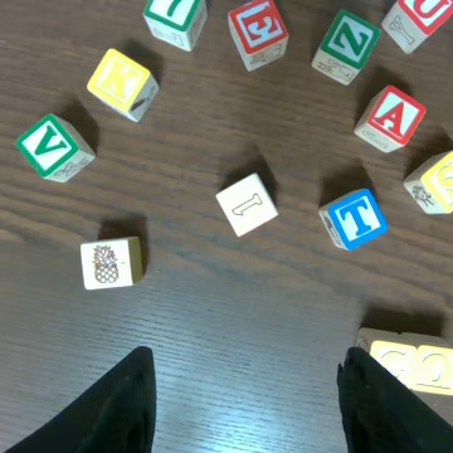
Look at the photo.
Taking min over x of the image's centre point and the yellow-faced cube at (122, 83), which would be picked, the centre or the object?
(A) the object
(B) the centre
(A)
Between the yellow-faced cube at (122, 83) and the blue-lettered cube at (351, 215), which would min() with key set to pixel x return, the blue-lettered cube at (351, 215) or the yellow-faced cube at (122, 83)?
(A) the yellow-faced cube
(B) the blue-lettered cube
(A)
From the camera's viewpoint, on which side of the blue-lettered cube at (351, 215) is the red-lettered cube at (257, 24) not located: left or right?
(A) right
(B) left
(A)
